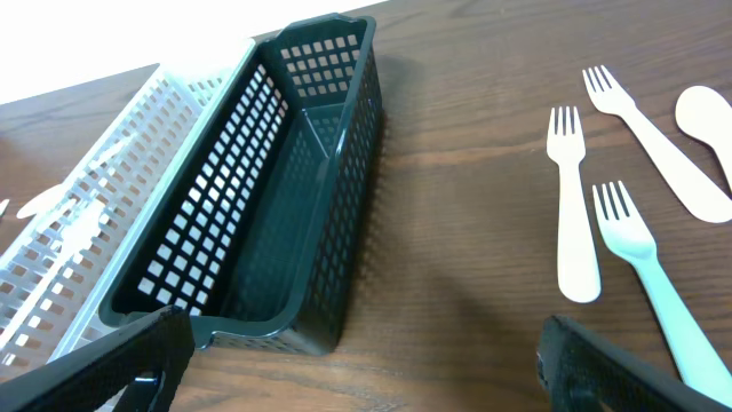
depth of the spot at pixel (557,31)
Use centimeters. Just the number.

38.2

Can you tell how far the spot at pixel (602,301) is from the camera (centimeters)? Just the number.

21.3

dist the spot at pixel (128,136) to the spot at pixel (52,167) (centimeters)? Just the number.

28.1

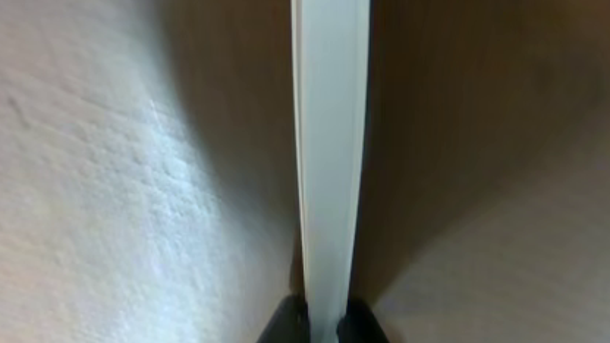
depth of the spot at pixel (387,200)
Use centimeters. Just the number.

8.1

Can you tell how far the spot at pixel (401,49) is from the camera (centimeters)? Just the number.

6.4

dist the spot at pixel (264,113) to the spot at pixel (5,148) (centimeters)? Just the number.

4.5

